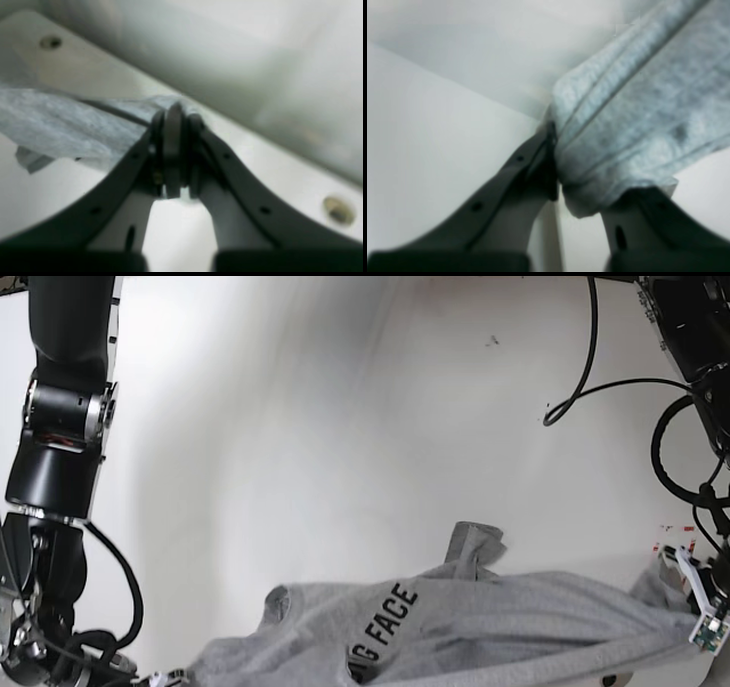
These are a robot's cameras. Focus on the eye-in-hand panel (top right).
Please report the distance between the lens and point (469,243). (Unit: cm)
Approx. 5.3 cm
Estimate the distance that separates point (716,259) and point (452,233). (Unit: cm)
Approx. 6.2 cm
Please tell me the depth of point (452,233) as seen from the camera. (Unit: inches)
Approx. 2.2 in
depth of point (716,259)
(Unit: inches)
Approx. 1.5 in
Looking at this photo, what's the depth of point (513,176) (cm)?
Approx. 7.7 cm
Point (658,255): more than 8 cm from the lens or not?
No
